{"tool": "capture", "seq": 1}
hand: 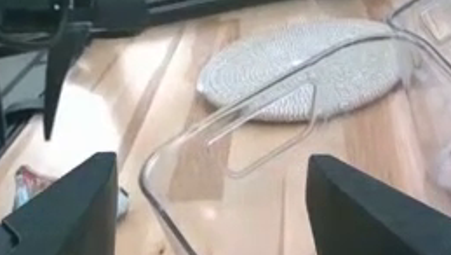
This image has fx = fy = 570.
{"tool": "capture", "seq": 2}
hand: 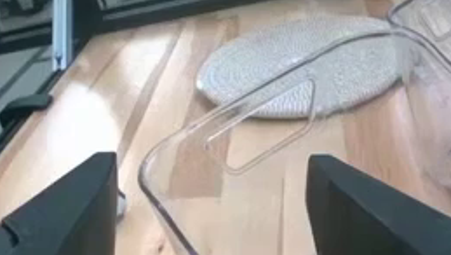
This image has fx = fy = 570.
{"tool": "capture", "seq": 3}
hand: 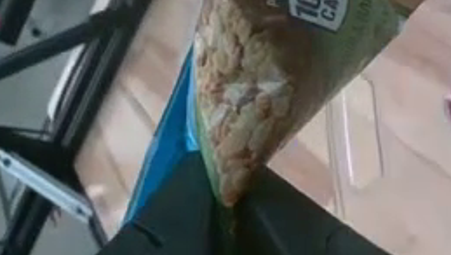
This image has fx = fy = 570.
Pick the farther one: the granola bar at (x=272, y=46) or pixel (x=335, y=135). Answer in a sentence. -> Pixel (x=335, y=135) lies farther out.
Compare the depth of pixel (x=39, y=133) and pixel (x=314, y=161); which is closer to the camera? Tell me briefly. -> Should be pixel (x=314, y=161).
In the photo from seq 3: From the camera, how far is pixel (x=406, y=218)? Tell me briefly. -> 37.4 cm from the camera.
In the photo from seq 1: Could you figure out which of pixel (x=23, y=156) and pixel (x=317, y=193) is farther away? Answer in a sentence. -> The farther one is pixel (x=23, y=156).
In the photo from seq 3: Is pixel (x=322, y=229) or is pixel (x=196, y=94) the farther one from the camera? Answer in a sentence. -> Pixel (x=196, y=94) is the farther one.
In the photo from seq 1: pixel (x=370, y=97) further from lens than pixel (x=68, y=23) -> yes
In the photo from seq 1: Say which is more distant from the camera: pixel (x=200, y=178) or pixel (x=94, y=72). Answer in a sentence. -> Pixel (x=94, y=72) lies farther out.
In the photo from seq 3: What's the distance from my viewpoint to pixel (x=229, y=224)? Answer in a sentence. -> It's 9.3 cm away.
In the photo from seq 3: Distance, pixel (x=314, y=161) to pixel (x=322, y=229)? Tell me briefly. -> Best guess: 37.0 cm.
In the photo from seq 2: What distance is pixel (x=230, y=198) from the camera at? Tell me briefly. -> Depth: 40.2 cm.
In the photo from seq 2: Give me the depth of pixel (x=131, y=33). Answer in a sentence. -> It's roughly 76.8 cm from the lens.
